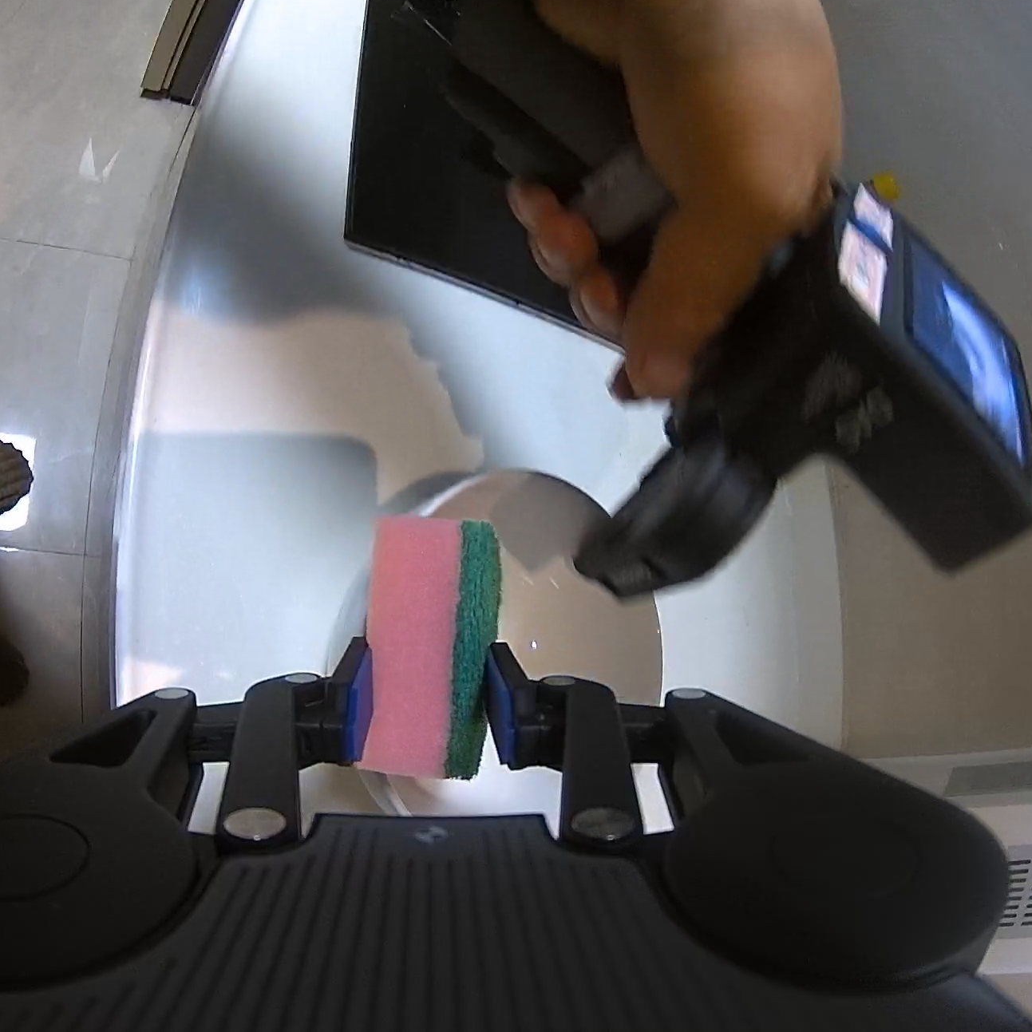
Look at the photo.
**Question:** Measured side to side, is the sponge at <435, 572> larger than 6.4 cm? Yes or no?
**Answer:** No

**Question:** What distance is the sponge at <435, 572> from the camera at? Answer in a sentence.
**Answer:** Relative to the camera, the sponge at <435, 572> sits at a depth of 0.134 m.

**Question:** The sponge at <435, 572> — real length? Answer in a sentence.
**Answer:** From one end to the other, the sponge at <435, 572> is roughly 0.060 m.

